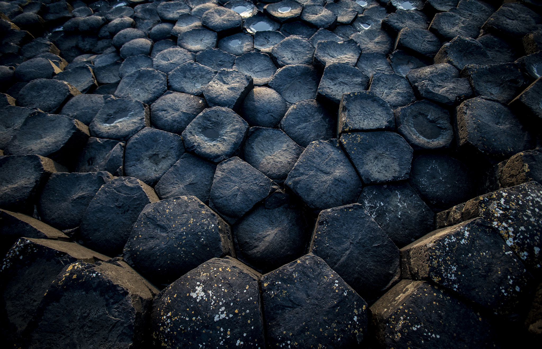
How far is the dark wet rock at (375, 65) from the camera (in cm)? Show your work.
Endpoints: (356, 66), (390, 66)
Physical size ≈ 34.4 cm
Size in pixels = 390 - 356 = 34 px
Focal length ≈ 230 px
Distance = focal length · physical size / size in pixels = 230 · 34.4 / 34 = 232.7 cm
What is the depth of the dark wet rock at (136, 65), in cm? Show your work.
Endpoints: (119, 70), (152, 58)
Physical size ≈ 38.6 cm
Size in pixels = √((152 - 119)² + (70 - 58)²) = 35 px
Distance = focal length · physical size / size in pixels = 230 · 38.6 / 35 = 253.7 cm
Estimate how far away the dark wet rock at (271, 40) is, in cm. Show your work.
Endpoints: (253, 37), (285, 37)
Physical size ≈ 36.1 cm
Size in pixels = 285 - 253 = 32 px
Distance = focal length · physical size / size in pixels = 230 · 36.1 / 32 = 259.5 cm
